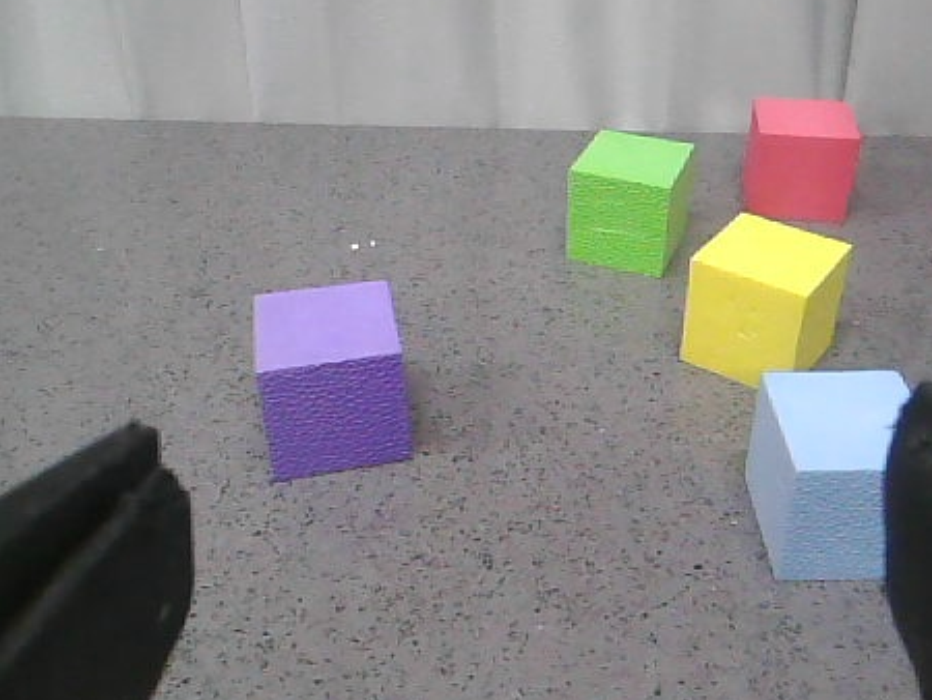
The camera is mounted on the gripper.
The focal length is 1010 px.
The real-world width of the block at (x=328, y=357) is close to 58 millimetres.
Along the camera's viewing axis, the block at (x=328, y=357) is 420 millimetres out.
